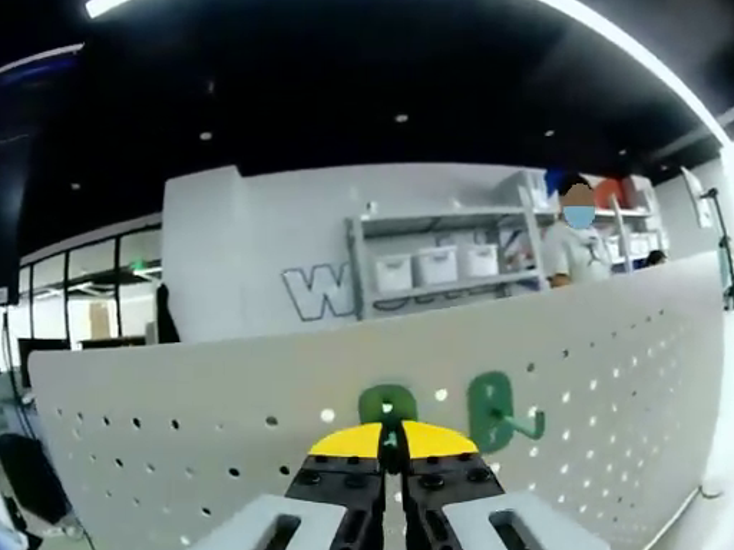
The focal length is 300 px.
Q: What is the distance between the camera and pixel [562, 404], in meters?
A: Close to 0.136 meters.
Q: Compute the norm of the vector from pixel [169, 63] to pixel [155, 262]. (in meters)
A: Just about 2.292 meters.
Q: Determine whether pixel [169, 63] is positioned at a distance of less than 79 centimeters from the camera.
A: nope
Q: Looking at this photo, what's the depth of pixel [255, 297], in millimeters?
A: Looks like 2508 millimeters.
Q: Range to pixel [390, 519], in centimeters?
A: That's 11.6 centimeters.
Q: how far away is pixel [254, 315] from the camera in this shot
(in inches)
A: Roughly 97.7 inches from the viewpoint.
